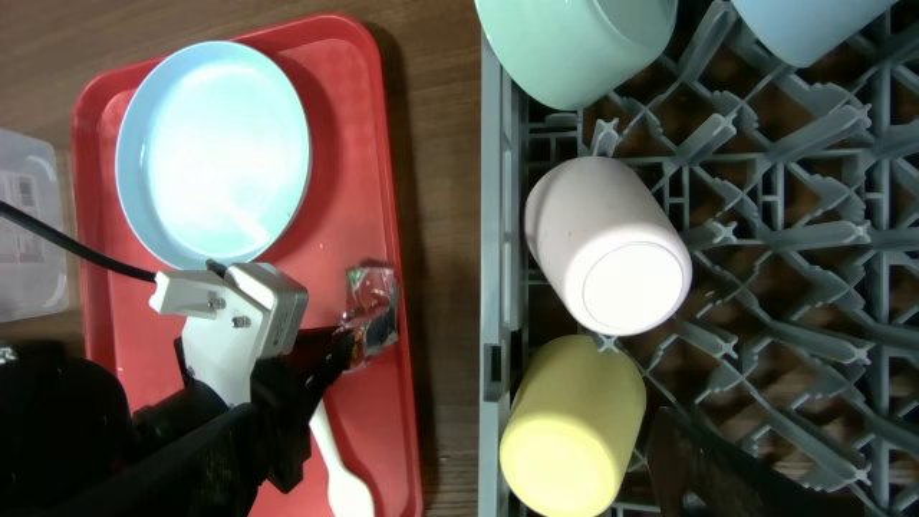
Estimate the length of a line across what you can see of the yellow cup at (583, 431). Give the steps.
True size ≈ 6.1 cm
Opposite edges: (513, 407), (634, 449)
Size in the image = √((634 − 513)² + (449 − 407)²) = 128 px
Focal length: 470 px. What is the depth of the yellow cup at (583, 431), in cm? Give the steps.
Distance = focal length × true size ÷ size in the image = 470 × 6.1 ÷ 128 = 22.4 cm
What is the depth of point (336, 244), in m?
0.361
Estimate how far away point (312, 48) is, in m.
0.367
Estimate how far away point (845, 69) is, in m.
0.273
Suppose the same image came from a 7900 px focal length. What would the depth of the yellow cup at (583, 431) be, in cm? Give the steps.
Distance = focal length × true size ÷ size in the image = 7900 × 6.1 ÷ 128 = 376.5 cm
